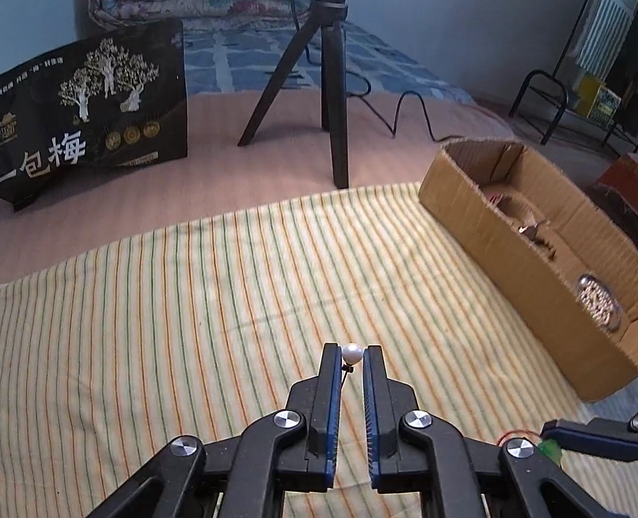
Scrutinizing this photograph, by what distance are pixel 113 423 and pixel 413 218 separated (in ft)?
0.912

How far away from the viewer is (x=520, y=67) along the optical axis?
1588 mm

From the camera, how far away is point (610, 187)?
1.136m

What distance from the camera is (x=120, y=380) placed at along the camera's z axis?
0.524ft

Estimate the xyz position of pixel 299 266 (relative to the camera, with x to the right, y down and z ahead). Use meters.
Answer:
(-0.013, 0.005, 0.234)

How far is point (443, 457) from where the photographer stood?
0.058 meters

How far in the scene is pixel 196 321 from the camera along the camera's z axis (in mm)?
195

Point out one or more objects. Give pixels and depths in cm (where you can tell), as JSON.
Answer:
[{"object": "white pearl earring", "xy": [351, 354], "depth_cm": 11.8}, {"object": "striped cloth", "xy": [187, 308], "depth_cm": 19.9}, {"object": "open cardboard box", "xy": [520, 260], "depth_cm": 20.8}, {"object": "black printed bag", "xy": [85, 114], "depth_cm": 22.0}, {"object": "black tripod", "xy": [332, 93], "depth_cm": 27.1}, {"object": "clothes rack", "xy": [617, 66]}]

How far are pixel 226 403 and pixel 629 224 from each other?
71.86 inches

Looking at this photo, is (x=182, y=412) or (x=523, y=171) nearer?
(x=182, y=412)

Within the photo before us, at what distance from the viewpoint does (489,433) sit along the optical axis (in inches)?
6.52

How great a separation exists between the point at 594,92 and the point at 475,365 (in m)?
2.231

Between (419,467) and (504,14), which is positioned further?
(504,14)

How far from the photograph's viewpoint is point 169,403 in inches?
6.20

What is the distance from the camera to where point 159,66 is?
0.784ft

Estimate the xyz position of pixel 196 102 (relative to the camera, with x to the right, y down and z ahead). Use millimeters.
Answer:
(-172, -216, 401)

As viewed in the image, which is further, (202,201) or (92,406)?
(202,201)

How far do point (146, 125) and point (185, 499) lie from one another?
29.9cm
